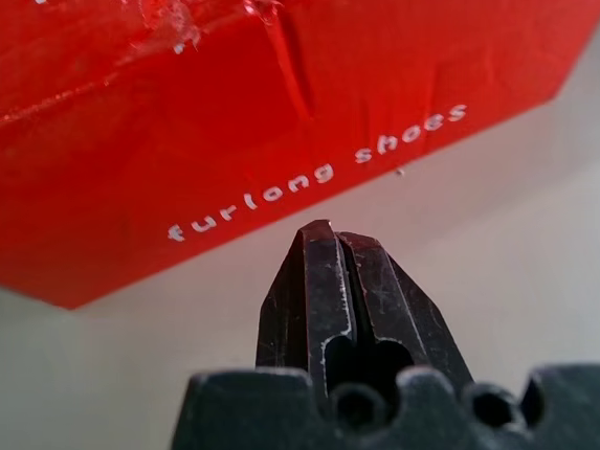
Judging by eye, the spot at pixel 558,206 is 15.3cm from the camera.
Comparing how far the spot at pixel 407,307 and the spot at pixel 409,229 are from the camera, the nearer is the spot at pixel 407,307.
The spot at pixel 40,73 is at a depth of 10.3cm.
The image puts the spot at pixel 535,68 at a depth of 15.3cm.
